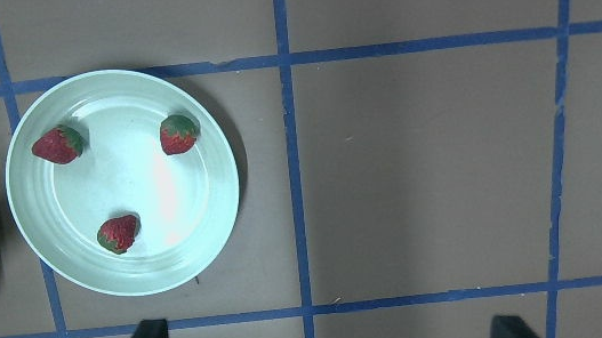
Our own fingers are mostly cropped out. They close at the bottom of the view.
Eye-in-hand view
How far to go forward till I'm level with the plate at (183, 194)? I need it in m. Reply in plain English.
0.318m.
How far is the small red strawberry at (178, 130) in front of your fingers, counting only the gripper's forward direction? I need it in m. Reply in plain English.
0.289m from the fingertips.
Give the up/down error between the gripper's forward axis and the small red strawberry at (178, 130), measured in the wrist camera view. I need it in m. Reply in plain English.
Nudge it 0.035m up.
